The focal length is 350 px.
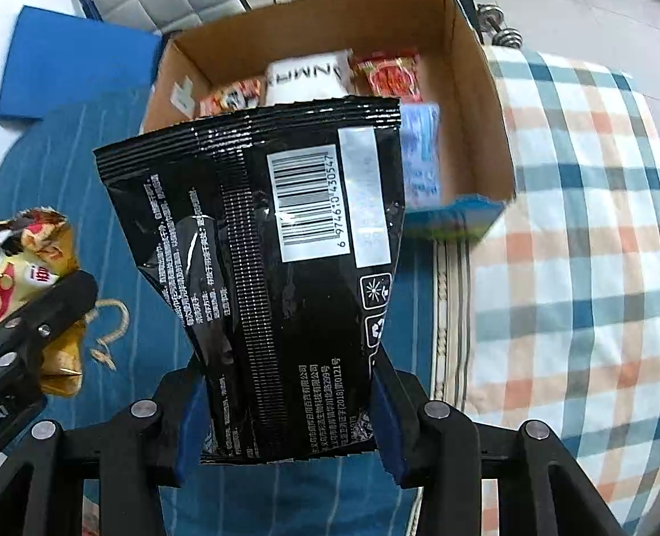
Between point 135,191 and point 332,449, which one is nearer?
point 135,191

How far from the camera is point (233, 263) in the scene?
0.291 ft

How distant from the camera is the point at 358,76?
0.389 metres

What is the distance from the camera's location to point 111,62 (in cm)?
73.1

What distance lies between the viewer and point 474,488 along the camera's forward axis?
0.055 metres

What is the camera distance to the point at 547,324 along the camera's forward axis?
333 millimetres

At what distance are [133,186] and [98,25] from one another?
42.30 inches

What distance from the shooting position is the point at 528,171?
0.360 m

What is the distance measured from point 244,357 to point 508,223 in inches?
13.90

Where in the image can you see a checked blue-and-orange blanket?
[588, 229]

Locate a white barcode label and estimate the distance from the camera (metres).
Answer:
(308, 204), 0.087 metres

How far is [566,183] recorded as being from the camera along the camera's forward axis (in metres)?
0.347

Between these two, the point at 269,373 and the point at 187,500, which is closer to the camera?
the point at 269,373

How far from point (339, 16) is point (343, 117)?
37.2 centimetres

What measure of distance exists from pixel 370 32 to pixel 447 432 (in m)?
0.444

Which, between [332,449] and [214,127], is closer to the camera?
[214,127]

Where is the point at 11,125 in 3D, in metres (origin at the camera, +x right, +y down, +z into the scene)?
(-0.787, -0.358, 0.552)

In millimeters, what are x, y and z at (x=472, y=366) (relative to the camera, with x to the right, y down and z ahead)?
(156, 106, 346)

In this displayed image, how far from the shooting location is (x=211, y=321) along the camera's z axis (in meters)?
0.092
